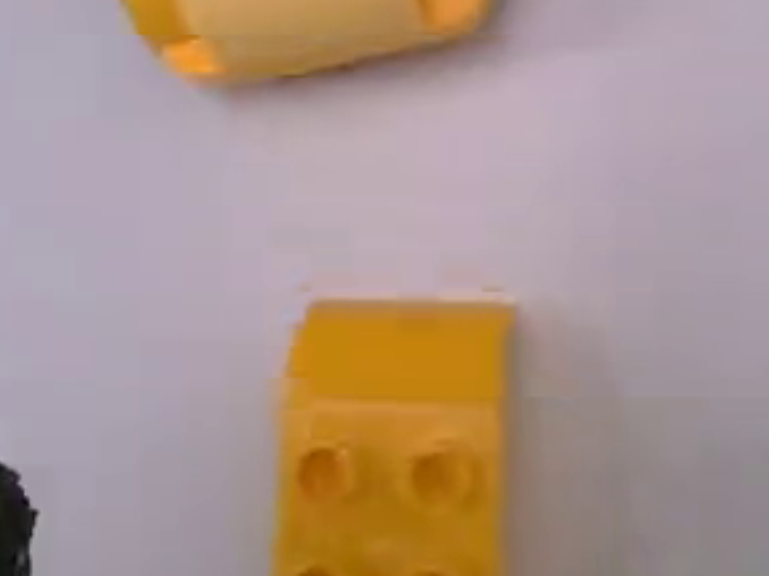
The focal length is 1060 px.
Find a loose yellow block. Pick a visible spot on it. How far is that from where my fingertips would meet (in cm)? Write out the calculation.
Where the fingertips would meet: pixel (536, 518), depth: about 9.5 cm
Loose yellow block: pixel (395, 553), depth: about 14.3 cm
Forward = object depth - fingertip depth = 14.3 - 9.5 = 4.8 cm
Right of the fingertips: about -1.9 cm
Down from the fingertips: about 2.2 cm
Distance = sqrt(forward^2 + right^2 + down^2) = sqrt(4.8^2 + (-1.9)^2 + 2.2^2) = 5.6 cm
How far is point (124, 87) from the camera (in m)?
0.18
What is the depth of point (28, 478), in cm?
17.2
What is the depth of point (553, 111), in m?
0.17
